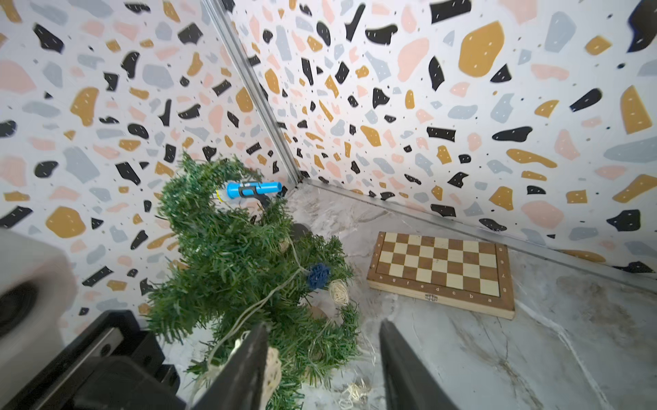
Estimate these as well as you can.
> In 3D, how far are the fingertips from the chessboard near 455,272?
About 41.3 cm.
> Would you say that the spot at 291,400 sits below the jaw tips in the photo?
Yes.
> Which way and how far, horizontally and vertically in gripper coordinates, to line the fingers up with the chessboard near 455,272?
Right by 24.0 cm, down by 20.7 cm.
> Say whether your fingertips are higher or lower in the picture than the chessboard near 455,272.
Lower.
